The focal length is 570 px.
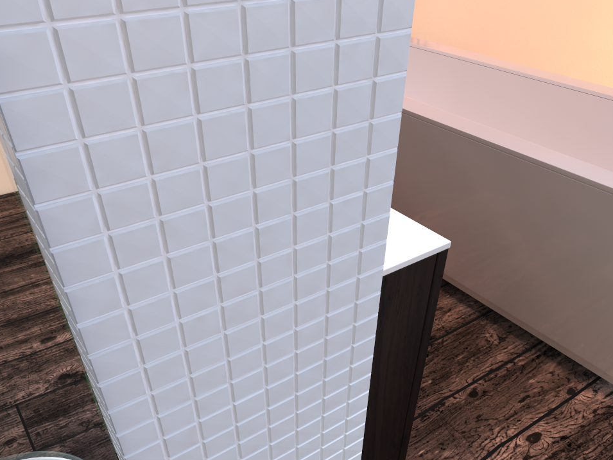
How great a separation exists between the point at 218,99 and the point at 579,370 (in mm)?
1909

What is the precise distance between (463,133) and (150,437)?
64.3 inches

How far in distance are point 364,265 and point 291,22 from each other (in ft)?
0.46

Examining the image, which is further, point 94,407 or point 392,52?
point 392,52

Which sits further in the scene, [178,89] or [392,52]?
[392,52]

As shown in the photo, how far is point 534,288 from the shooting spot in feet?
5.76

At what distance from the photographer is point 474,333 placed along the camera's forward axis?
1.96m

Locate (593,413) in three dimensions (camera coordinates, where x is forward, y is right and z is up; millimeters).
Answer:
(1663, 850, -543)

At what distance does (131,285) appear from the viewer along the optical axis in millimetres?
224

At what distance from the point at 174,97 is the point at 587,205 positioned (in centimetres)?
152

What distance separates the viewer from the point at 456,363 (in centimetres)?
184

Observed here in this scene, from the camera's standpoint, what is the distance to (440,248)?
0.81m

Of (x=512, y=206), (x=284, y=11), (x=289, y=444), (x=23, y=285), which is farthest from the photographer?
(x=512, y=206)

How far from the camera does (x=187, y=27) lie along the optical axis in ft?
0.62

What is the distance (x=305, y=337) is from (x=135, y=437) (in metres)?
0.10

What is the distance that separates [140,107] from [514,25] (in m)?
4.33

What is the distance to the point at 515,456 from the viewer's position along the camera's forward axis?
1.54 metres

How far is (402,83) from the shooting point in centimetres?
26

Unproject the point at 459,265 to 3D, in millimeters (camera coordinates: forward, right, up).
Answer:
(2008, 542, -126)

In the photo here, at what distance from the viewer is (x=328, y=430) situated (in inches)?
15.2

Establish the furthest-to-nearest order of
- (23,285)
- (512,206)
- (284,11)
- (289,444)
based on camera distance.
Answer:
(512,206) > (289,444) > (284,11) > (23,285)

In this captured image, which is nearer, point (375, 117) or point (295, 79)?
point (295, 79)

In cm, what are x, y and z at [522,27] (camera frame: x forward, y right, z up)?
(398, 148, 138)
